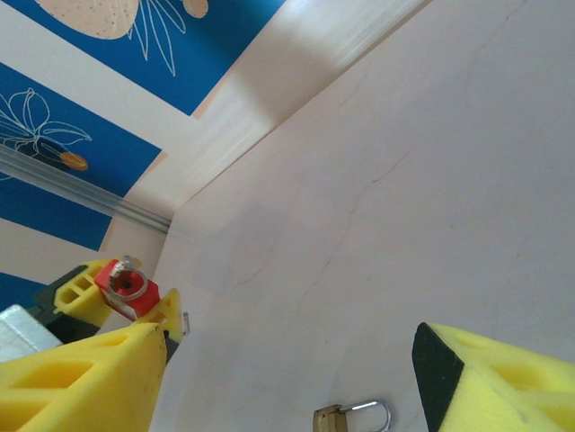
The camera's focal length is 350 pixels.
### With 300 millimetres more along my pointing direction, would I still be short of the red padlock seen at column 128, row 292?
No.

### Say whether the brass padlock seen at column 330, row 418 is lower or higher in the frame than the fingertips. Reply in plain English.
In the frame, the brass padlock seen at column 330, row 418 appears lower than the fingertips.

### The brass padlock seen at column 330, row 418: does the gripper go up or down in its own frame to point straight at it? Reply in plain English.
For pointing at the brass padlock seen at column 330, row 418, the required vertical shift in the gripper's own frame is down.

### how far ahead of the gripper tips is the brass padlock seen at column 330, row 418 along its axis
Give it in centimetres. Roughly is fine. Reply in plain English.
Ignoring sideways offset, the brass padlock seen at column 330, row 418 is ahead of the fingertips along the gripper's axis by 10 centimetres.

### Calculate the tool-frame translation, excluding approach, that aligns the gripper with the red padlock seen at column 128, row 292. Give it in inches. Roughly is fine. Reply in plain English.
To line the gripper up with the red padlock seen at column 128, row 292 in its own frame, it should move 4 inches left and 3 inches down.

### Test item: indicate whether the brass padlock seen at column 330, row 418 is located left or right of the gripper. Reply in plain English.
With respect to the fingers, the brass padlock seen at column 330, row 418 is located on the right.

